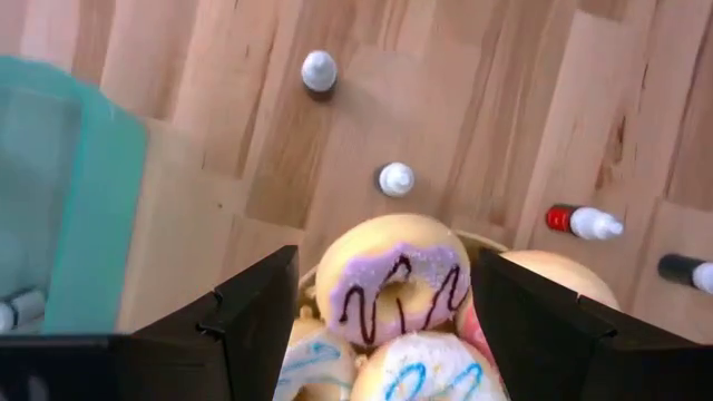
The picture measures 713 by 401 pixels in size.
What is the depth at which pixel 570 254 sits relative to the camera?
238 millimetres

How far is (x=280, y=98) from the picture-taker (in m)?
0.214

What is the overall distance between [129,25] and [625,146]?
0.314 metres

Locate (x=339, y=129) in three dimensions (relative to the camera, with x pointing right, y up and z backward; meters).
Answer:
(-0.012, 0.044, -0.218)

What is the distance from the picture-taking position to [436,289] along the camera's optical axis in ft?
0.604

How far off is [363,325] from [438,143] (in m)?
0.117

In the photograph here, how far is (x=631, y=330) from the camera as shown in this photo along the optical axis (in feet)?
0.202

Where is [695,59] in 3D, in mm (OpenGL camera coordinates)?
(221, 95, -235)

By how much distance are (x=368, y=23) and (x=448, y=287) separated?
15.9cm

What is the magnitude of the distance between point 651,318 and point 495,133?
171 mm

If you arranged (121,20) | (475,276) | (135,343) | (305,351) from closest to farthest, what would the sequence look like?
1. (135,343)
2. (475,276)
3. (305,351)
4. (121,20)

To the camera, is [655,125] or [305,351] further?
[655,125]

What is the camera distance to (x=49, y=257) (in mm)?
208

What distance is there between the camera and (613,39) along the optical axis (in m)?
0.229

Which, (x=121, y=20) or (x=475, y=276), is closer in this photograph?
(x=475, y=276)

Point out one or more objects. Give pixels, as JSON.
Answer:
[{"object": "purple-frosted donut", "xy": [389, 283]}]

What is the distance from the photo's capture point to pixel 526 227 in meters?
0.233

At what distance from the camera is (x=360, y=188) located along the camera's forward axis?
222 mm
